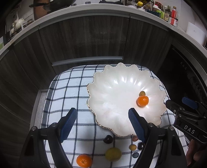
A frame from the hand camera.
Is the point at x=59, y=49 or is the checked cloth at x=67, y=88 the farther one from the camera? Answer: The point at x=59, y=49
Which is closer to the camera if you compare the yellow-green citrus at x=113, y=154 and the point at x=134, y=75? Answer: The yellow-green citrus at x=113, y=154
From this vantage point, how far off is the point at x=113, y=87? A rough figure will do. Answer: Around 329mm
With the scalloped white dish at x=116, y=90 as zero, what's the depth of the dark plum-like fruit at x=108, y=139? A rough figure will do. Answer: Around -123mm
